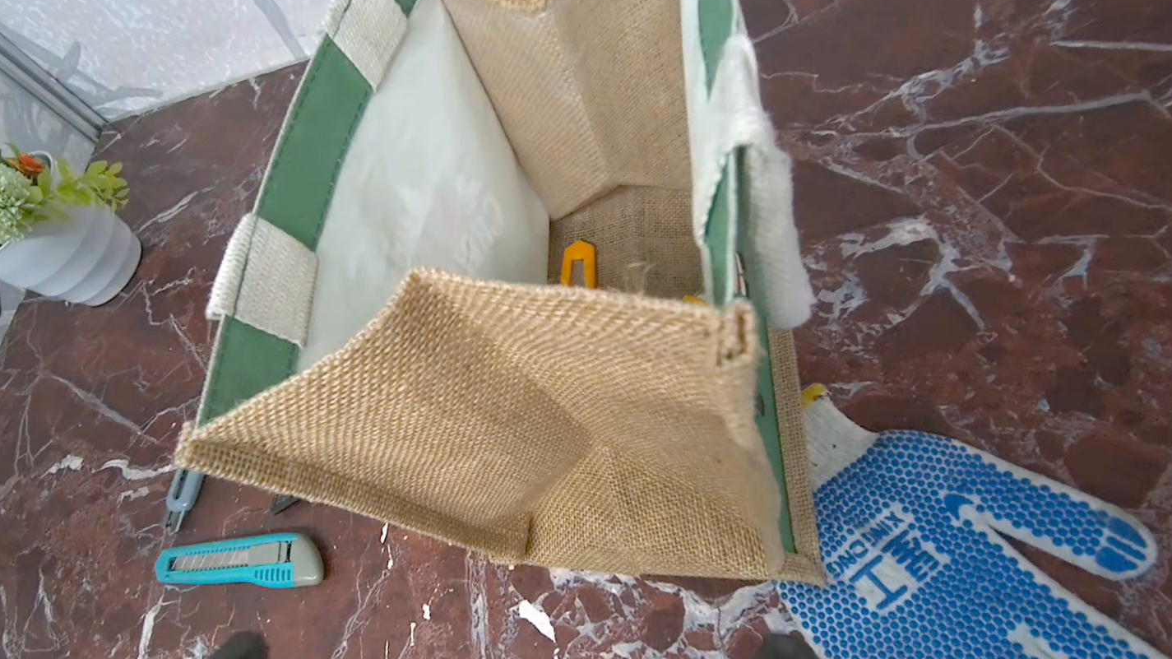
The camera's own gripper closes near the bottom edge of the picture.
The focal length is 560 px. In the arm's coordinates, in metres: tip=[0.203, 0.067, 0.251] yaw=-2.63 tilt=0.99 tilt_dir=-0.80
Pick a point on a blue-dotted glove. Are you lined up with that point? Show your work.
Blue-dotted glove: at (998, 612)
Where the gripper would land if lowered vertically: (675, 653)
Offset right in the image: about 0.148 m
Offset up in the image: about 0.017 m
Image right, in the arm's axes = (cos(yaw), sin(yaw)) = (cos(-2.63), sin(-2.63)) = (-0.872, -0.490)
Image up, in the arm's axes = (-sin(yaw), cos(yaw)) = (0.490, -0.872)
Move = offset right * image right + offset up * image up = 0.148 * (-0.872, -0.490) + 0.017 * (0.490, -0.872) = (-0.121, -0.087) m
New position = tip + move = (0.203, 0.067) + (-0.121, -0.087) = (0.082, -0.020) m
Length of the move = sqrt((-0.121)^2 + (-0.087)^2) = 0.149 m
Lined up (within 0.02 m)? 0.149 >= 0.02, so no
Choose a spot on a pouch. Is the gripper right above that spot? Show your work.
Pouch: at (504, 425)
Where the gripper would land if lowered vertically: (675, 653)
Offset right in the image: about -0.039 m
Offset up in the image: about 0.075 m
Image right, in the arm's axes = (cos(yaw), sin(yaw)) = (cos(-2.63), sin(-2.63)) = (-0.872, -0.490)
Image up, in the arm's axes = (-sin(yaw), cos(yaw)) = (0.490, -0.872)
Move = offset right * image right + offset up * image up = -0.039 * (-0.872, -0.490) + 0.075 * (0.490, -0.872) = (0.071, -0.046) m
New position = tip + move = (0.203, 0.067) + (0.071, -0.046) = (0.274, 0.021) m
Length of the move = sqrt(0.071^2 + (-0.046)^2) = 0.085 m
Lined up (within 0.02 m)? 0.085 >= 0.02, so no
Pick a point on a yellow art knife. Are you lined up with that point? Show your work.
Yellow art knife: at (580, 263)
Where the gripper would land if lowered vertically: (675, 653)
Offset right in the image: about -0.035 m
Offset up in the image: about 0.235 m
Image right, in the arm's axes = (cos(yaw), sin(yaw)) = (cos(-2.63), sin(-2.63)) = (-0.872, -0.490)
Image up, in the arm's axes = (-sin(yaw), cos(yaw)) = (0.490, -0.872)
Move = offset right * image right + offset up * image up = -0.035 * (-0.872, -0.490) + 0.235 * (0.490, -0.872) = (0.146, -0.188) m
New position = tip + move = (0.203, 0.067) + (0.146, -0.188) = (0.349, -0.121) m
Length of the move = sqrt(0.146^2 + (-0.188)^2) = 0.238 m
Lined up (within 0.02 m)? 0.238 >= 0.02, so no
